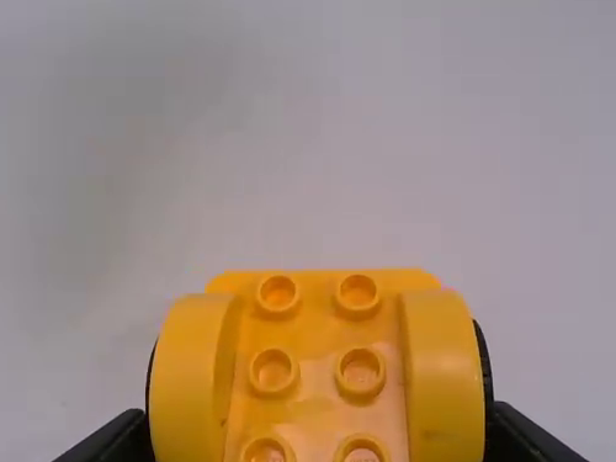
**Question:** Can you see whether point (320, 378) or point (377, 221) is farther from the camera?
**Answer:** Point (377, 221), I'd say.

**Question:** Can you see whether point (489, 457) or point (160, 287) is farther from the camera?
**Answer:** Point (160, 287), I'd say.

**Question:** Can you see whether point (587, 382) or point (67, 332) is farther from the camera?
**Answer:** Point (67, 332), I'd say.

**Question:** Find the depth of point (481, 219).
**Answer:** Close to 0.135 m.

